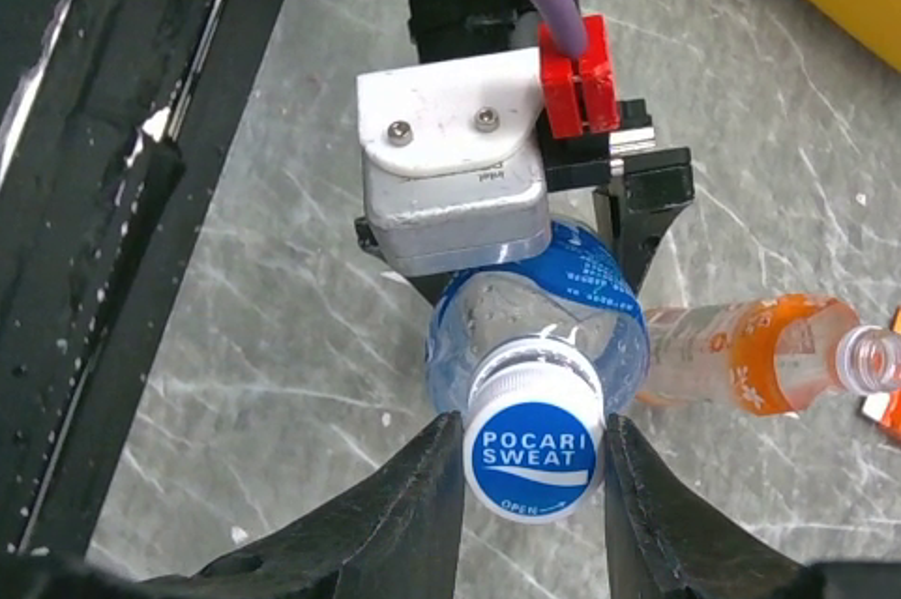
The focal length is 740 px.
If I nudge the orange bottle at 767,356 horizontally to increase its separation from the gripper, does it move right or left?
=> right
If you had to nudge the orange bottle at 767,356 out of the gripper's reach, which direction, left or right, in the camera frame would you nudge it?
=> right
